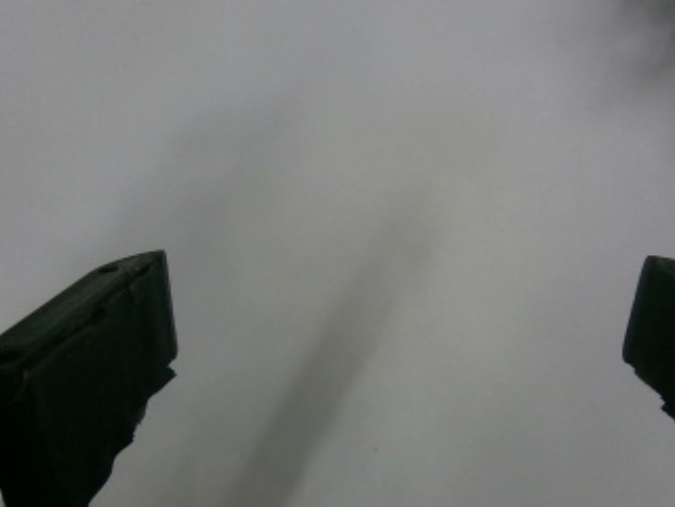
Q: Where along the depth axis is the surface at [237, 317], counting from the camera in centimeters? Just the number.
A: 20.2
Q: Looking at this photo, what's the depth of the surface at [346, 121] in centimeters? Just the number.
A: 23.0
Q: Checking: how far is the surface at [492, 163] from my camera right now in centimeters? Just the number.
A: 23.0
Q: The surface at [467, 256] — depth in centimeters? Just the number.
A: 21.7
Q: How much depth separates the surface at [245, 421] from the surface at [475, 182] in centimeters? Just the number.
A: 3.5
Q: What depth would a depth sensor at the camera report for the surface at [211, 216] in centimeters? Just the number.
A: 21.3
